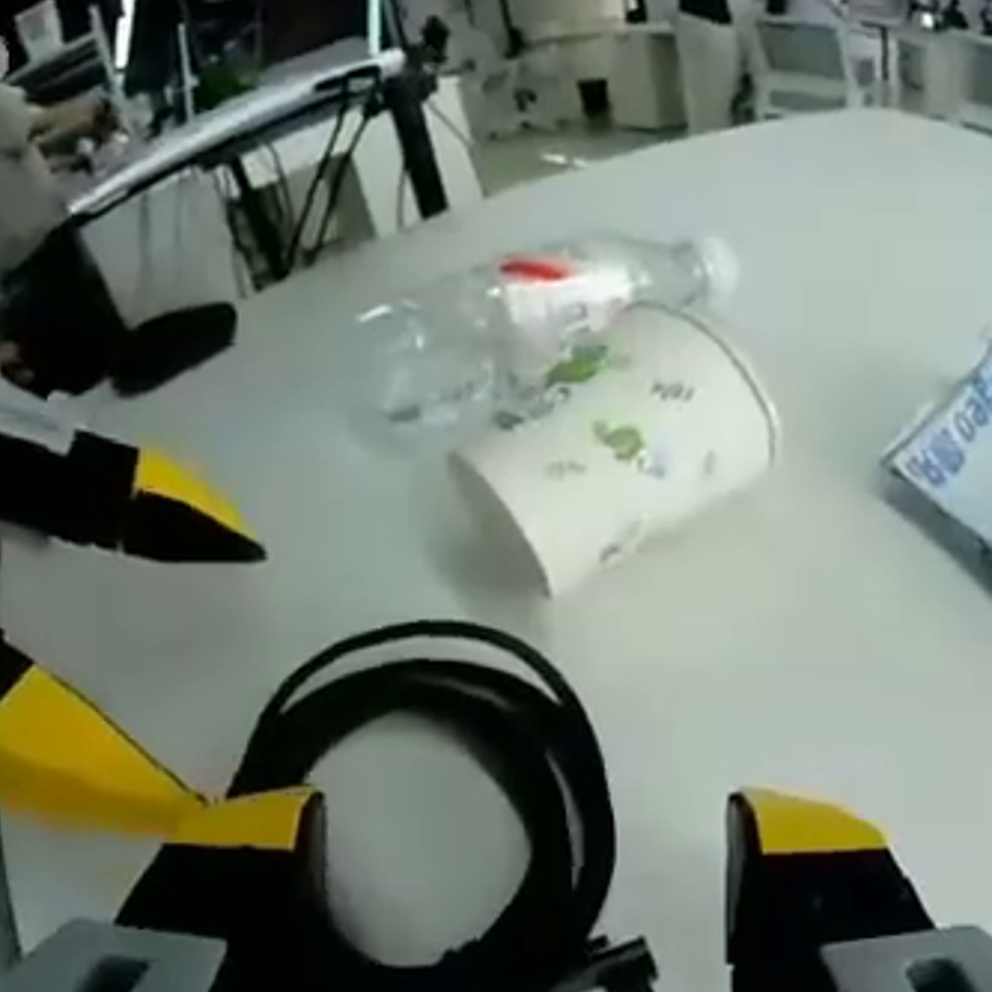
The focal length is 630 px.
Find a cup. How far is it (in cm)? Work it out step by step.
Location: (638, 430)
Edge pixels: (558, 363), (674, 525)
Size in the image = √((674 - 558)² + (525 - 363)²) = 199 px
Real size ≈ 5.7 cm
Depth = focal length · real size / size in the image = 630 · 5.7 / 199 = 18.0 cm
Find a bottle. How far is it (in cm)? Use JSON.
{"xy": [472, 341], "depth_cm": 24.3}
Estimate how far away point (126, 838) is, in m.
0.152
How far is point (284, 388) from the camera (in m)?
0.325
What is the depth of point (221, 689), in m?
0.189
